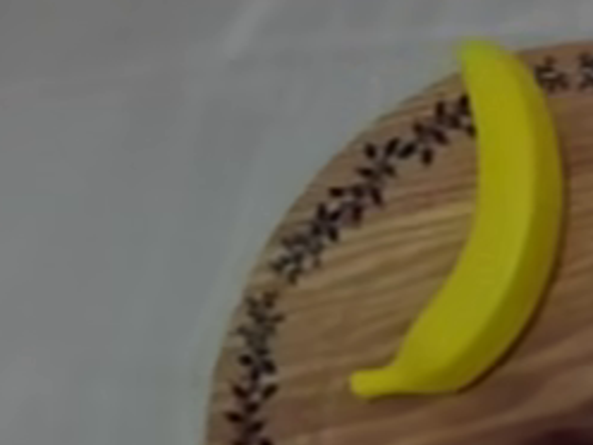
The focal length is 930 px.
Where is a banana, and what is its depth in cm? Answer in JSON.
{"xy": [472, 319], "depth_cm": 33.1}
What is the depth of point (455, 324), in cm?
33.4
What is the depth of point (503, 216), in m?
0.330
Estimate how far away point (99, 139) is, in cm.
49.2
